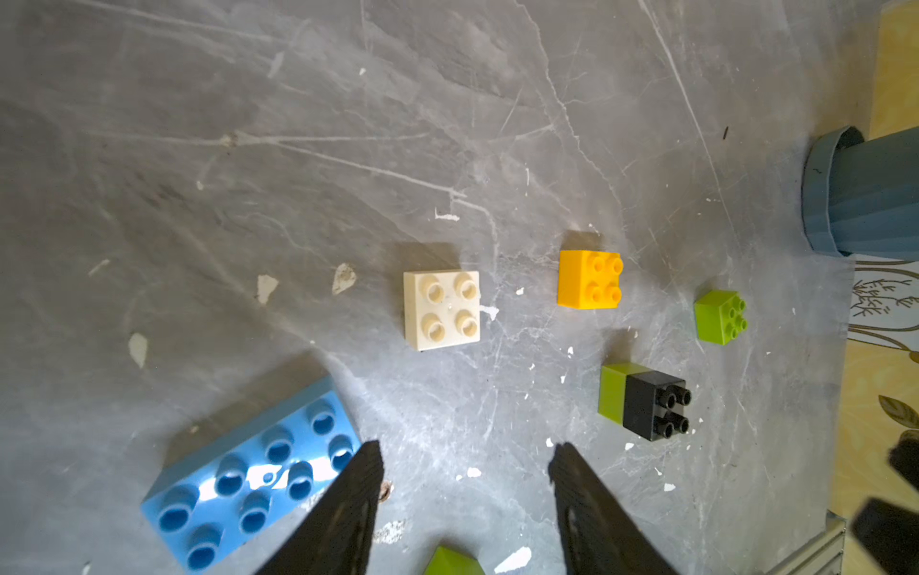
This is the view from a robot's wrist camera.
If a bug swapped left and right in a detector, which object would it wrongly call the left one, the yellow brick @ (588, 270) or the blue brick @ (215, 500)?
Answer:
the yellow brick
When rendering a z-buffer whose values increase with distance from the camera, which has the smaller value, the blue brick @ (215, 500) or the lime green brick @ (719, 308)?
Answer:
the blue brick
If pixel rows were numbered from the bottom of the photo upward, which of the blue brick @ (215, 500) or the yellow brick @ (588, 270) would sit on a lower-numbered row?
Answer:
the blue brick
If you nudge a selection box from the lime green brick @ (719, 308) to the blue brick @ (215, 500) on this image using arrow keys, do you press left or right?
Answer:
left
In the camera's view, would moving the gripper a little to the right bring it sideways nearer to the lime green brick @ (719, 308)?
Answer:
yes
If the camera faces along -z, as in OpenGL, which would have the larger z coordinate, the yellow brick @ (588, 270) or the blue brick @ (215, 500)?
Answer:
the blue brick
